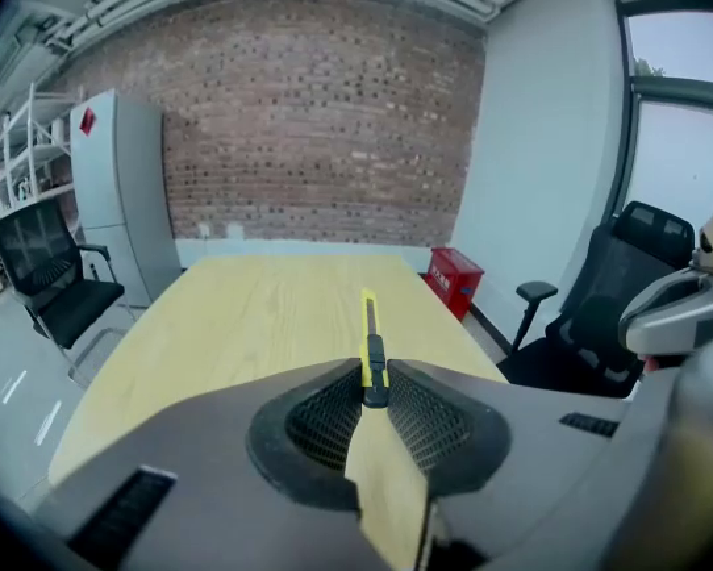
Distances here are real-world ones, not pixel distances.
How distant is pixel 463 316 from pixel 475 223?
0.862m

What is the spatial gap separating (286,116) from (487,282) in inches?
78.78

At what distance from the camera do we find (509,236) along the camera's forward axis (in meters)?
1.150

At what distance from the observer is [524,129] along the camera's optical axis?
819 mm

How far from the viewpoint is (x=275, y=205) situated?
4.769 feet

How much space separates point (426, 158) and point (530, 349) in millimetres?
1526

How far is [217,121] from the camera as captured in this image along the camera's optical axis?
3.342 feet

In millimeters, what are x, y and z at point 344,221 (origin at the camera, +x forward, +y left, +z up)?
(1603, 109, 532)

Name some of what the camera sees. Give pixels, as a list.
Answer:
- knife (367, 324)

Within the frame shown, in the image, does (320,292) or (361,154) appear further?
(361,154)

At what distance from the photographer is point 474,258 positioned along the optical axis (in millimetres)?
1556

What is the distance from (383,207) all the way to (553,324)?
1418 mm

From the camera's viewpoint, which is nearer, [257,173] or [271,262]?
[271,262]

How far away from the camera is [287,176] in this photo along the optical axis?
52.89 inches

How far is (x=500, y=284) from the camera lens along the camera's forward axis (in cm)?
128.5

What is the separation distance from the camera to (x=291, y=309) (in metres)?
0.348

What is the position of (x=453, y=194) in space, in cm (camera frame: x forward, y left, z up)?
(157.0, -88.1, 82.9)

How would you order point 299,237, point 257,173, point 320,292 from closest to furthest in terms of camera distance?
1. point 320,292
2. point 257,173
3. point 299,237
